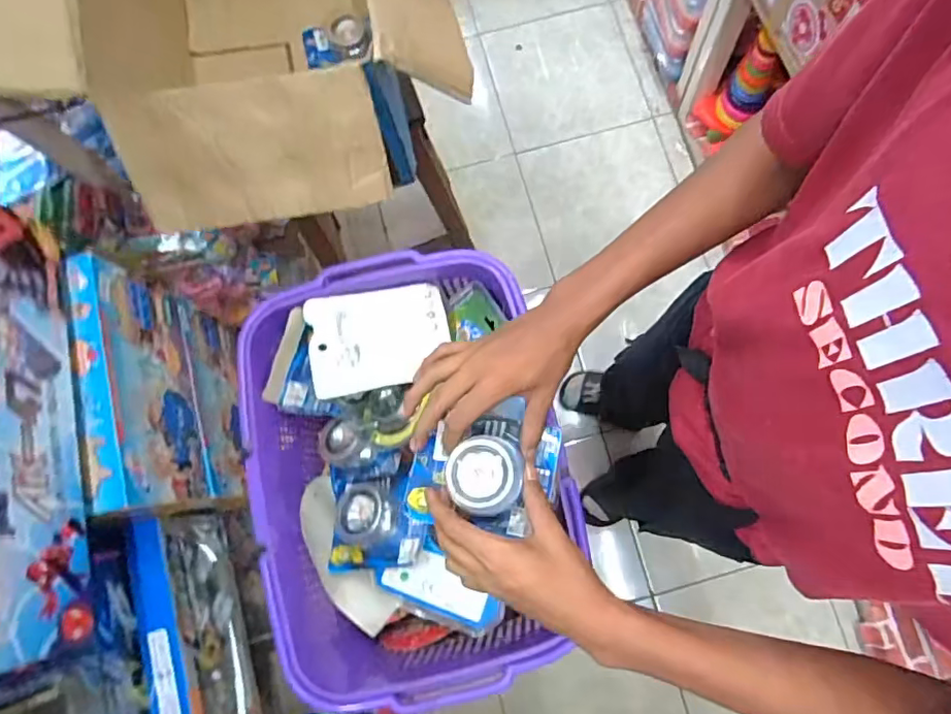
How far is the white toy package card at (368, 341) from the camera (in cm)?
58.4
